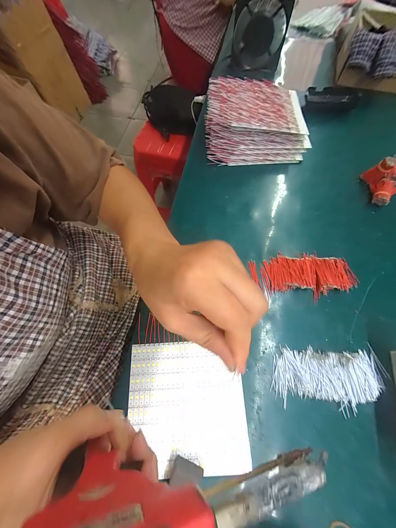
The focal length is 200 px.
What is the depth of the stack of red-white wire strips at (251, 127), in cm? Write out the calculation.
Edge pixels: (204, 125), (306, 125)
True size ~ 20.7 cm
Size in pixels = 306 - 204 = 102 px
Distance from the camera = focal length * true size / size in pixels = 200 * 20.7 / 102 = 40.6 cm
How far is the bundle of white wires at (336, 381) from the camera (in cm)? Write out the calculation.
Edge pixels: (271, 376), (388, 374)
True size ~ 14.4 cm
Size in pixels = sqrt((388 - 271)**2 + (376 - 374)**2) = 117 px
Distance from the camera = focal length * true size / size in pixels = 200 * 14.4 / 117 = 24.6 cm
